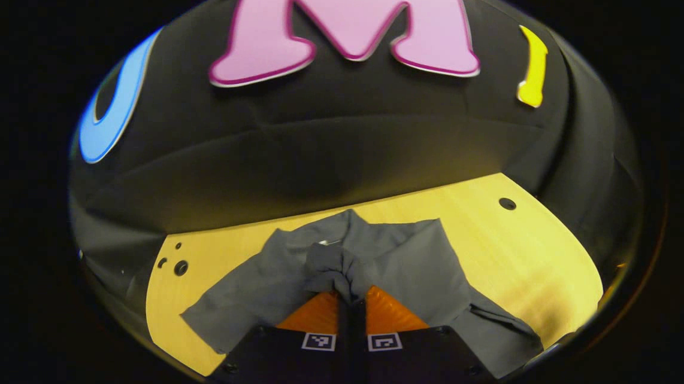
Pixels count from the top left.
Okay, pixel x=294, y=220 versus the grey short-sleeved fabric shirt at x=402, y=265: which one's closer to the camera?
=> The closer one is the grey short-sleeved fabric shirt at x=402, y=265.
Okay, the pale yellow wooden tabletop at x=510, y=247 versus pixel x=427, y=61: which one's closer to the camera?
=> The closer one is pixel x=427, y=61.
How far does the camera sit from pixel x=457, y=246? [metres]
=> Estimated at 0.283m.
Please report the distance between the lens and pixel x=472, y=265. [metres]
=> I'd estimate 0.242m.
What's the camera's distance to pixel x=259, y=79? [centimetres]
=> Approximately 15.8cm.
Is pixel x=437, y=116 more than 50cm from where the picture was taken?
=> no
